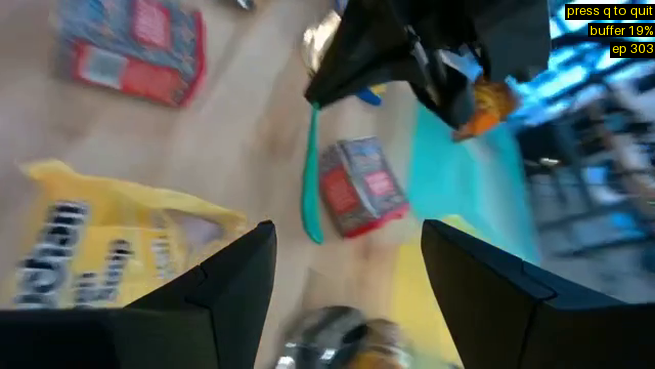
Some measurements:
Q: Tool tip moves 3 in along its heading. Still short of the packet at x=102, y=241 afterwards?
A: no
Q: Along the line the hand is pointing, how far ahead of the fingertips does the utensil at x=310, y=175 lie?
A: approx. 7.8 in
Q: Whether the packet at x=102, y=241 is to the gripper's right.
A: no
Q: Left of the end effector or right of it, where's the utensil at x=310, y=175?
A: left
